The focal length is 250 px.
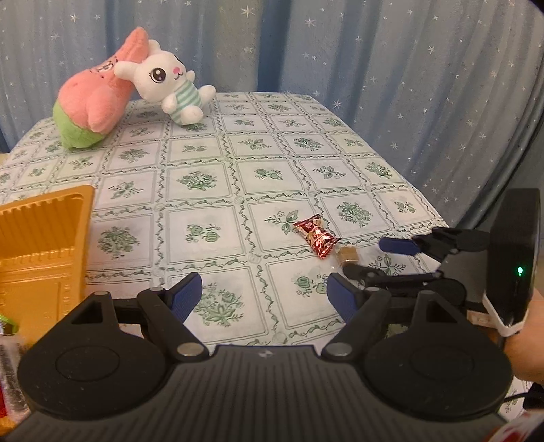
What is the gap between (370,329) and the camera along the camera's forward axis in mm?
68

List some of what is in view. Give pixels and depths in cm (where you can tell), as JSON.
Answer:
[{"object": "green-patterned tablecloth", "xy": [204, 211], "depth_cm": 29.8}, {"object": "red foil-wrapped candy", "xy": [317, 236], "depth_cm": 27.8}, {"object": "orange plastic tray", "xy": [41, 245]}, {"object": "pink-and-green plush", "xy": [92, 105], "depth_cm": 29.8}, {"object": "starry blue curtain", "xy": [408, 85], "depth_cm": 63.6}, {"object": "white bunny plush", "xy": [170, 85], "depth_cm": 37.9}]

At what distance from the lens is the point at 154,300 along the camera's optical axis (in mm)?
86

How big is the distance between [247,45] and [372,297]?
2.077ft

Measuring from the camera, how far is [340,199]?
34.7cm

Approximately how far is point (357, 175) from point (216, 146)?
0.235 metres

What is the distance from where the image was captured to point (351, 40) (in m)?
0.593

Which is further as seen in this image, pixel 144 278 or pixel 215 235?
pixel 215 235

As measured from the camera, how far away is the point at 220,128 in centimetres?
44.8

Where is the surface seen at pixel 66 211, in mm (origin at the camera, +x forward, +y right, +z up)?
(209, -211, 4)

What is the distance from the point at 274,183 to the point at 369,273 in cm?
18.2

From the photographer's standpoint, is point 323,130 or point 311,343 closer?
point 311,343

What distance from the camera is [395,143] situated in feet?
2.567

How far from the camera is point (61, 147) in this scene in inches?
14.40

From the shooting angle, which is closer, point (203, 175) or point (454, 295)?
point (454, 295)

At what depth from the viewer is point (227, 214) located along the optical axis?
0.983 feet

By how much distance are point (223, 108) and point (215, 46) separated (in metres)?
0.218

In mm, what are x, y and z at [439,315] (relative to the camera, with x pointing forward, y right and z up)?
(71, 64, -37)
